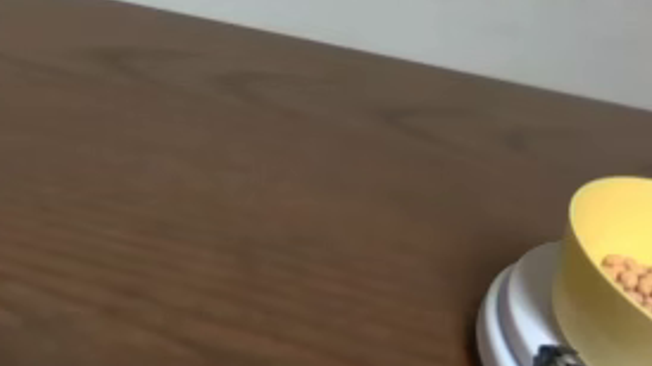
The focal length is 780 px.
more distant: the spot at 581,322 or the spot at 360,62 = the spot at 360,62
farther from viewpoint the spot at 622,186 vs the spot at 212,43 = the spot at 212,43
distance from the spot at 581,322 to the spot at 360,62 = 30.3 cm
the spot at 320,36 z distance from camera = 63.2 cm
